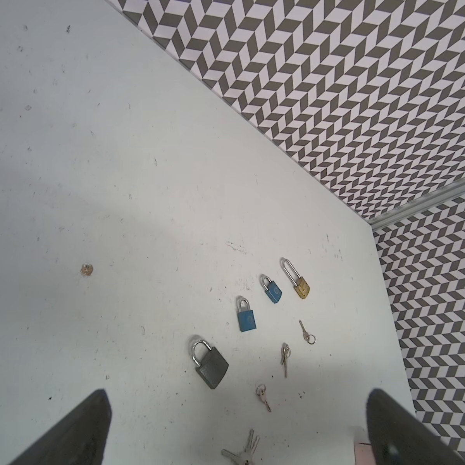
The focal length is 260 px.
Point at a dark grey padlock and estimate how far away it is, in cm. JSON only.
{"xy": [211, 369], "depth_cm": 28.9}
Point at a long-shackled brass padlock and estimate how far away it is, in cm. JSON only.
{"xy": [302, 288], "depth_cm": 45.7}
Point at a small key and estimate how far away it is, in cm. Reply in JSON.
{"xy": [260, 388], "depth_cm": 33.7}
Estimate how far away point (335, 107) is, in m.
0.543
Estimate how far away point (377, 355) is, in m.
0.593
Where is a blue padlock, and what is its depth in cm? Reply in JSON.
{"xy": [247, 323], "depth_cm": 35.0}
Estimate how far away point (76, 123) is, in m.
0.285
